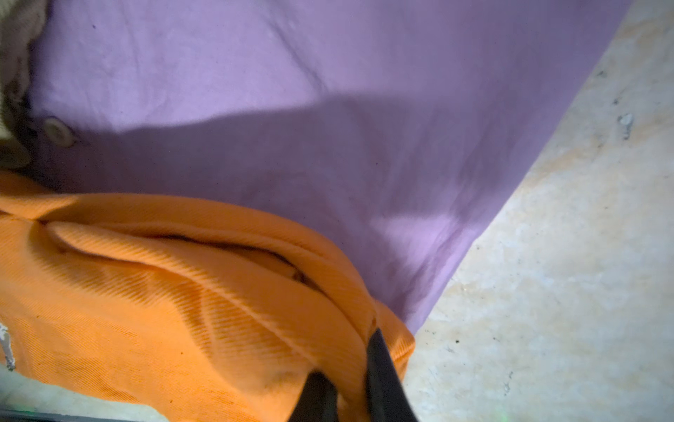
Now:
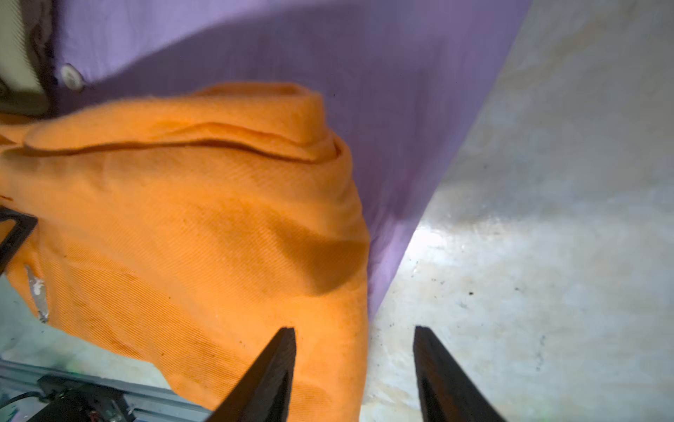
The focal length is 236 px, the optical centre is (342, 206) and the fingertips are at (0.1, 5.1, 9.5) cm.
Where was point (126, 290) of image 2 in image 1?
[122, 344]
